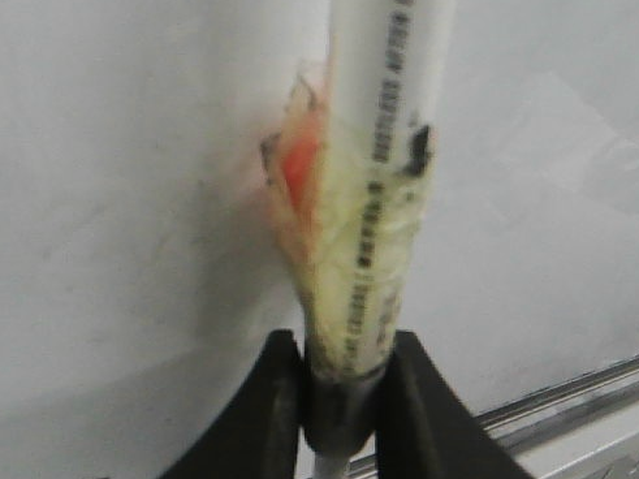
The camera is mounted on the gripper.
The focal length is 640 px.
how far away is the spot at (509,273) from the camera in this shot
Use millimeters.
The depth is 169 millimeters.

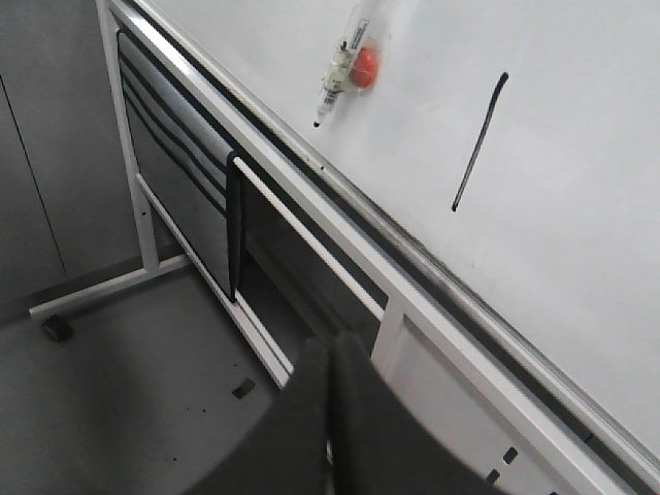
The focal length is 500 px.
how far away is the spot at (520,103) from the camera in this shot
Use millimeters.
The depth is 278 millimeters.

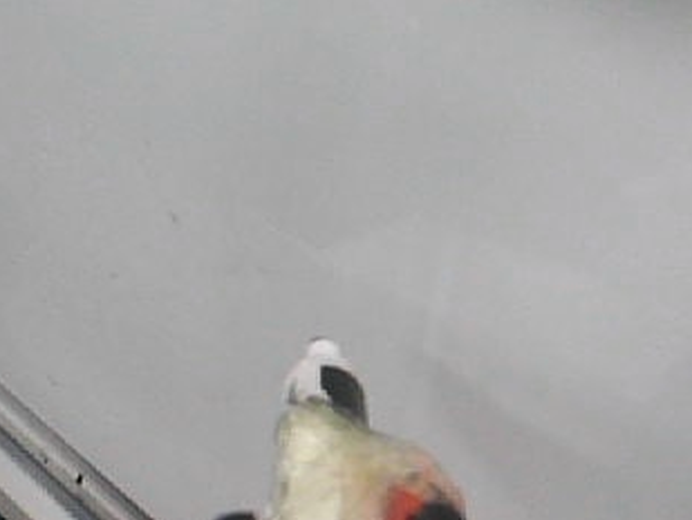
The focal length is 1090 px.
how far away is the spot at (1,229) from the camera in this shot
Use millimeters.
The depth is 399 millimeters.

